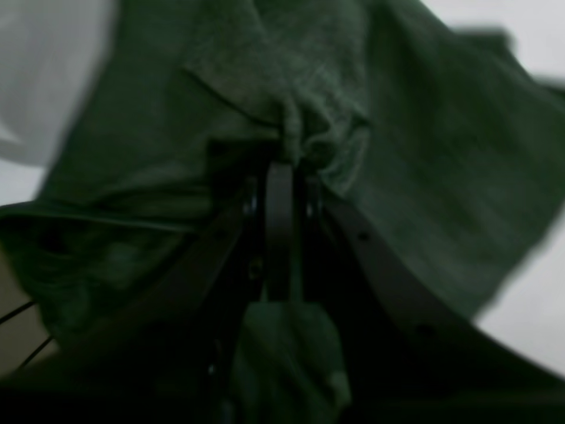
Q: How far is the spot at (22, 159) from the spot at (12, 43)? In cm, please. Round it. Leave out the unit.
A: 6
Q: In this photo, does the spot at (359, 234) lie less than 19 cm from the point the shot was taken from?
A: yep
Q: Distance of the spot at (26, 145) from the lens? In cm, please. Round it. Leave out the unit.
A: 19
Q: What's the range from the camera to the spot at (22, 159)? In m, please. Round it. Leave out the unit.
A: 0.19
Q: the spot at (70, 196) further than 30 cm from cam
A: nope
